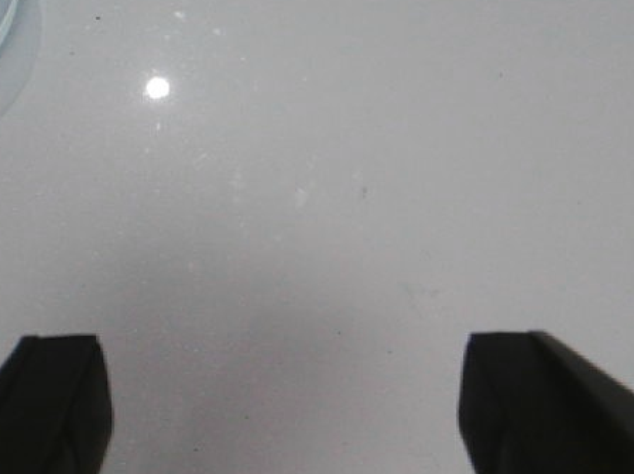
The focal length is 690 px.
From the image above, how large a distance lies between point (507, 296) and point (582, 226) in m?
0.055

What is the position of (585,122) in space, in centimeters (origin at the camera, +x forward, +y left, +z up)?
(38.0, -14.2, 6.2)

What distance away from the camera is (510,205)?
361 millimetres

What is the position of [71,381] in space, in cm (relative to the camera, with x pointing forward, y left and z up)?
(9.5, 3.4, -2.0)

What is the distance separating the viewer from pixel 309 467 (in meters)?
0.311

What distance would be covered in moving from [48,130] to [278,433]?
0.643 feet

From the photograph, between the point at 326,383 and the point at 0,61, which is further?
the point at 0,61

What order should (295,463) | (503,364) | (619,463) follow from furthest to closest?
1. (295,463)
2. (503,364)
3. (619,463)

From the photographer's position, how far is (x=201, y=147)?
36.1 cm

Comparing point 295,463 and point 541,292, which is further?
point 541,292

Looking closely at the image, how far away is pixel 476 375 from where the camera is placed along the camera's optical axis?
10.4 centimetres

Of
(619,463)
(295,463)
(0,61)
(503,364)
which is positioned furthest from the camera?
(0,61)

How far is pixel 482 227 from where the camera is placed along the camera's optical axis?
0.356 metres

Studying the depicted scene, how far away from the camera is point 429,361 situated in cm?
33.1

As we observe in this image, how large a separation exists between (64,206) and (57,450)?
281 millimetres

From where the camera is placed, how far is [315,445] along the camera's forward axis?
31.5cm

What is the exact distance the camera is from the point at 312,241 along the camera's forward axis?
1.139 feet

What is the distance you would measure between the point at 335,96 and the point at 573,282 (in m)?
0.152

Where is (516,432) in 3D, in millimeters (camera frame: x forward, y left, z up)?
(91, -25, -24)

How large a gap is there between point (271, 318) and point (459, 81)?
168 millimetres

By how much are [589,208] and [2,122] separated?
30.8cm

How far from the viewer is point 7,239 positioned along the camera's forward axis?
1.108ft

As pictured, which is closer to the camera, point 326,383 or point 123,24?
point 326,383
